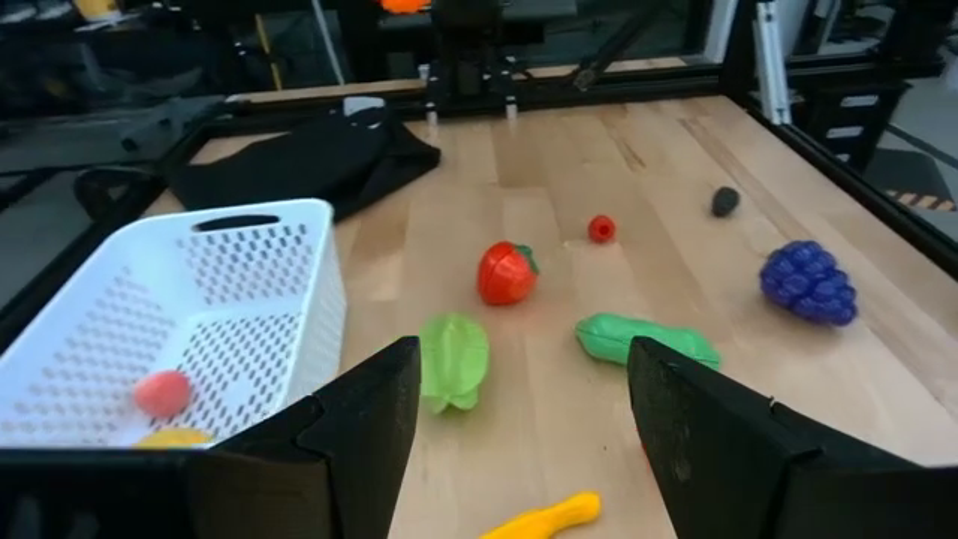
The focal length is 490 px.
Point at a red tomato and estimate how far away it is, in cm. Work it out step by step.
Location: (506, 277)
Endpoints: (507, 241), (507, 303)
Size in the image = 303 - 241 = 62 px
True size ~ 4.5 cm
Distance from the camera = focal length * true size / size in the image = 490 * 4.5 / 62 = 35.6 cm
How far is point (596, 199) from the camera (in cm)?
47.8
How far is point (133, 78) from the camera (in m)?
2.65
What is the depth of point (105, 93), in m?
2.79
